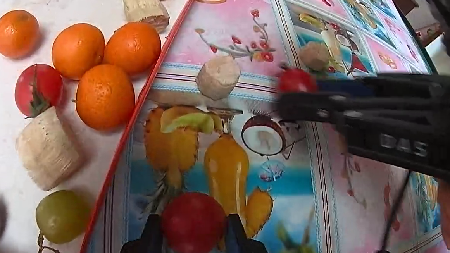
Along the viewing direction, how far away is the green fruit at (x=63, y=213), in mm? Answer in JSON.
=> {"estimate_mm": 97}
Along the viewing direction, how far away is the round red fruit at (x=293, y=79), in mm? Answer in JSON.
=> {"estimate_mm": 147}
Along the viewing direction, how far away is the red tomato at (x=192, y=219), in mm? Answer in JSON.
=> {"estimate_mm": 107}
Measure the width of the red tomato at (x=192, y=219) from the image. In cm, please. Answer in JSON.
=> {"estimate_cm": 3.2}
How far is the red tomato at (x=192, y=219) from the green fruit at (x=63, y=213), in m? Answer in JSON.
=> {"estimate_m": 0.061}
